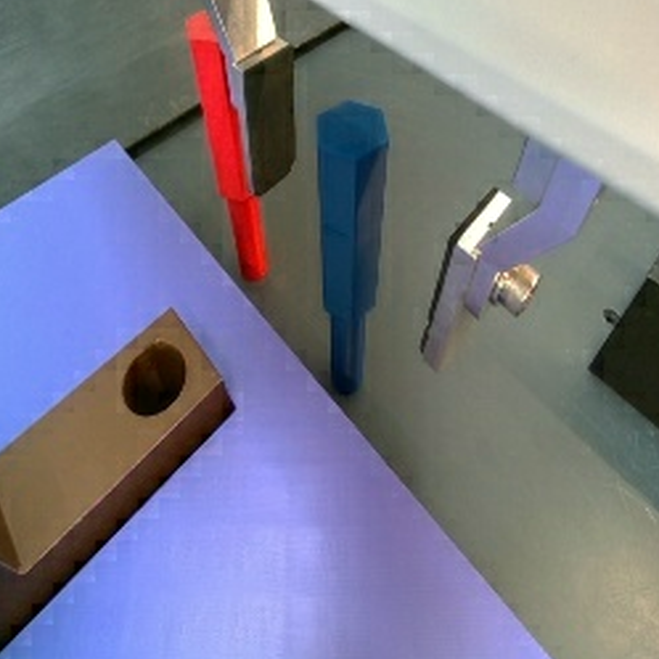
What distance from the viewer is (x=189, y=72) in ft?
0.958

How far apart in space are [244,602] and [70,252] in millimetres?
125

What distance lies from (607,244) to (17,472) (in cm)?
28.1

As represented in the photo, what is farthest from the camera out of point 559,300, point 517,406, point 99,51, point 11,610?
point 99,51

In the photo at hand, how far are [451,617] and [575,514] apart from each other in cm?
9.4

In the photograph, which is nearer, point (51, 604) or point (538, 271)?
point (51, 604)

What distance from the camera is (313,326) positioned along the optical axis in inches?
8.34

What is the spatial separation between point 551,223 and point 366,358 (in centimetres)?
12.0

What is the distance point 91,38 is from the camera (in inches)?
10.22

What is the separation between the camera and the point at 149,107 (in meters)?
0.280

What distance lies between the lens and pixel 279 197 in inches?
10.18

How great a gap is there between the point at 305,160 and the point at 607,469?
21.1 cm

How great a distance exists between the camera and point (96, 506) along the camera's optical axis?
10.7cm

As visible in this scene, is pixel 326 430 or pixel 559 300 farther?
pixel 559 300

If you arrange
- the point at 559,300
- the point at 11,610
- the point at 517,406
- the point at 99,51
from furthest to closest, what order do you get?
1. the point at 99,51
2. the point at 559,300
3. the point at 517,406
4. the point at 11,610

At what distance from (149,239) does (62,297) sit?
0.117 ft

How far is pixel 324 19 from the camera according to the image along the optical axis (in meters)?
0.347

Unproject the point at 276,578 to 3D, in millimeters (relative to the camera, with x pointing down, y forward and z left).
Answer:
(48, 107, 14)

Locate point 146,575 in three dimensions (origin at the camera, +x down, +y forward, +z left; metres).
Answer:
(0.049, 0.107, 0.048)

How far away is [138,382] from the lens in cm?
13.0

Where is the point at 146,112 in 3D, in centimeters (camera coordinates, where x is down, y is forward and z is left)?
(-11.1, 27.9, 12.5)

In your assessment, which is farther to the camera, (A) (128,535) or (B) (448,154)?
(B) (448,154)

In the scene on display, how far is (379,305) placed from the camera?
0.218 m
